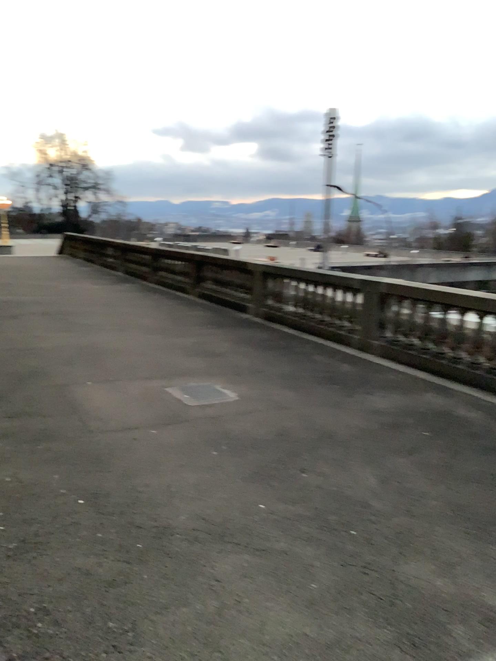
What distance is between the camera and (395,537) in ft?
10.3

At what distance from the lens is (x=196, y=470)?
383cm

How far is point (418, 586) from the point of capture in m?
2.71

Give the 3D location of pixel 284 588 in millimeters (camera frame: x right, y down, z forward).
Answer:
(178, 1269, 2627)

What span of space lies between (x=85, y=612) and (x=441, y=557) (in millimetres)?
1846

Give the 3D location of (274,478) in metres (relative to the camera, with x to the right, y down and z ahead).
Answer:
(0.18, 1.06, 3.78)

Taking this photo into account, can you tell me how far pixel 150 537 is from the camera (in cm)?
298

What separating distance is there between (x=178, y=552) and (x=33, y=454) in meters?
1.62

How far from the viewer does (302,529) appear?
315 cm

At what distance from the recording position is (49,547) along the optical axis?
2.84 m

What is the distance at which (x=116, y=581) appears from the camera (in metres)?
2.61

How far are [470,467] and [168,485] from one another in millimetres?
2267

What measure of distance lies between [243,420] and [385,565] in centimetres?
216

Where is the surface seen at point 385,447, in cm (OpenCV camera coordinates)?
(111, 99, 442)

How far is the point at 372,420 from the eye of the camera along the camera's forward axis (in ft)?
16.4

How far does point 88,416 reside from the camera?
15.6 ft
